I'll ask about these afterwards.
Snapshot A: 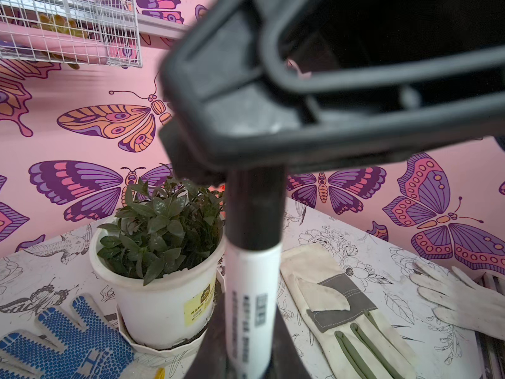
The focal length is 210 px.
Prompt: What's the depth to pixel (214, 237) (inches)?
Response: approximately 10.8in

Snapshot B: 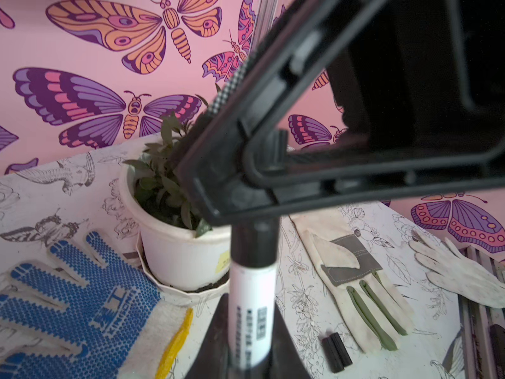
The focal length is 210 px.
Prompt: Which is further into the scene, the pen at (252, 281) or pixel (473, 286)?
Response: pixel (473, 286)

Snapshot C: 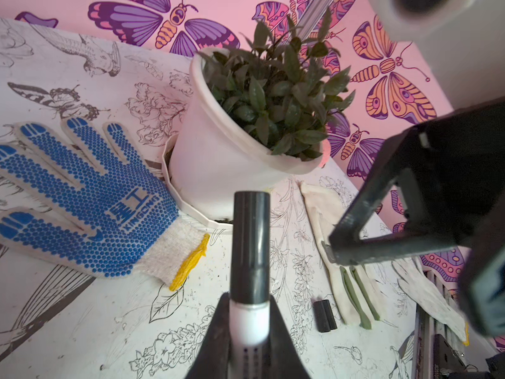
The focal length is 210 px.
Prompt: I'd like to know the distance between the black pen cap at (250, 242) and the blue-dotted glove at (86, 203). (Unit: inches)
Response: approximately 8.4in

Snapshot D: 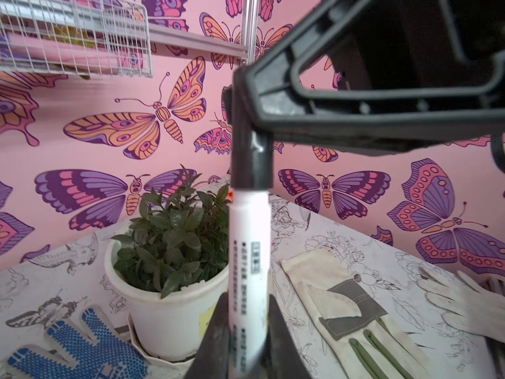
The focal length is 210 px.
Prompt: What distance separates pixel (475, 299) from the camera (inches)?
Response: approximately 17.1in

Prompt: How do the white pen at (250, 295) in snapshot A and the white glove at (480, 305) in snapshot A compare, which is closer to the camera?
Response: the white pen

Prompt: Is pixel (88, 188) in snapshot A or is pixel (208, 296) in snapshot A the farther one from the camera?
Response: pixel (88, 188) in snapshot A

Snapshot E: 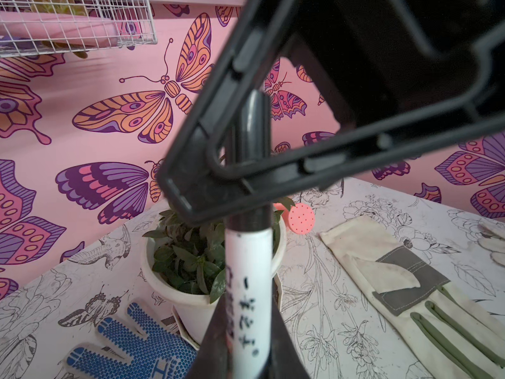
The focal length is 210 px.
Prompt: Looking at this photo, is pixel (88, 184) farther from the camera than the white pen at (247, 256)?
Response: yes

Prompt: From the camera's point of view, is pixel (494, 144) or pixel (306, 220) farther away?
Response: pixel (494, 144)

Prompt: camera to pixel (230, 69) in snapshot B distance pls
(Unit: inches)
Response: approximately 25.0in

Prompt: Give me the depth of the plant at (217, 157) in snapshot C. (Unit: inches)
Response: approximately 7.9in

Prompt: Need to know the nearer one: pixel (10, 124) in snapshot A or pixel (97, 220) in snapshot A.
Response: pixel (10, 124) in snapshot A

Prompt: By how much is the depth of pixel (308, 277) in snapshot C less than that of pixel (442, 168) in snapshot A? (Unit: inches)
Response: 5.8in

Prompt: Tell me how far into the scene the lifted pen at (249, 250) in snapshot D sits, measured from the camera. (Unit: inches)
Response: approximately 2.6in

